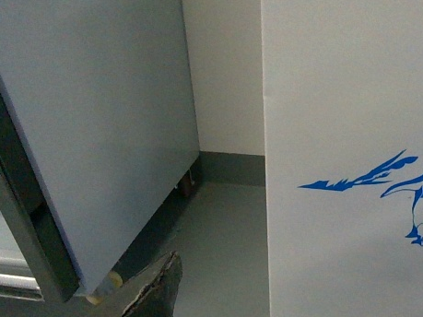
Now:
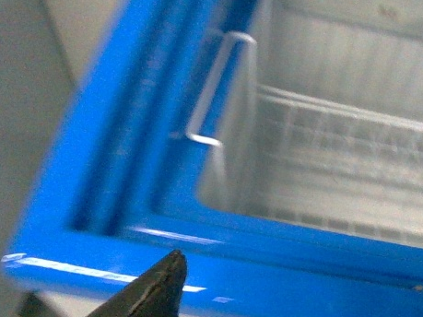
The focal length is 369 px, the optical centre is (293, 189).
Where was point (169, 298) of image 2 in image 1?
on the gripper
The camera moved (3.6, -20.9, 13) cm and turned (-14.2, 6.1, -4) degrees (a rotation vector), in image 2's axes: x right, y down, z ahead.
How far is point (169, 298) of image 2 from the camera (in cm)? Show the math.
In image 1: it moves with the camera, so can't triangulate
Depth ≈ 8.8 cm
